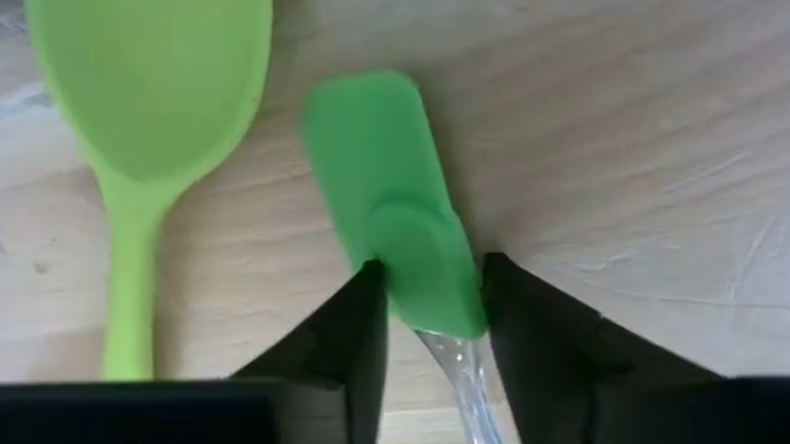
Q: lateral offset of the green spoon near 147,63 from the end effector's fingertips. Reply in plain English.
Relative to the jaws, the side-to-side position of the green spoon near 147,63 is 2.3 inches to the left.

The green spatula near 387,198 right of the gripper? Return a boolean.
false

